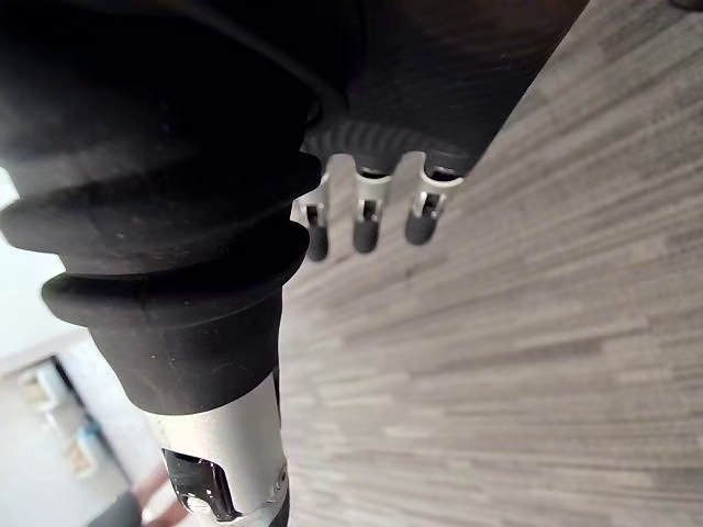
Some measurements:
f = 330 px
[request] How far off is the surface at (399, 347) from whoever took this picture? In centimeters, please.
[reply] 92.8
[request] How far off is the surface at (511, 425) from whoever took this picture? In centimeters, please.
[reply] 78.8
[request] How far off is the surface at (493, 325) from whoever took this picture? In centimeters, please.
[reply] 71.6
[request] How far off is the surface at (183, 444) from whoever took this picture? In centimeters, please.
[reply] 10.0
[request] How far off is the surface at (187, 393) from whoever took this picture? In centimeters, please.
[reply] 8.6
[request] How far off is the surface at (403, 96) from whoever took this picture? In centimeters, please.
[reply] 8.6
